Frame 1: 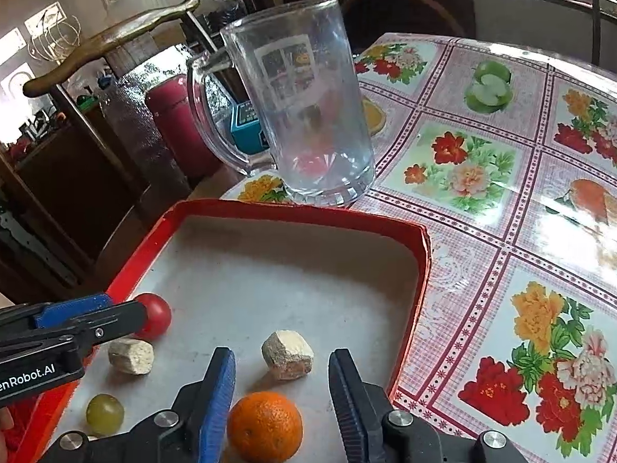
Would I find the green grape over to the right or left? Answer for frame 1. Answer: left
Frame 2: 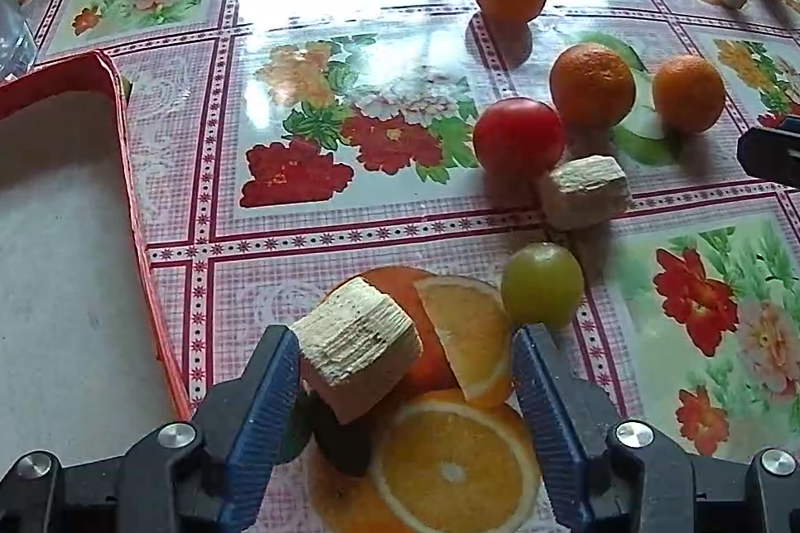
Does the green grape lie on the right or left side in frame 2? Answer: right
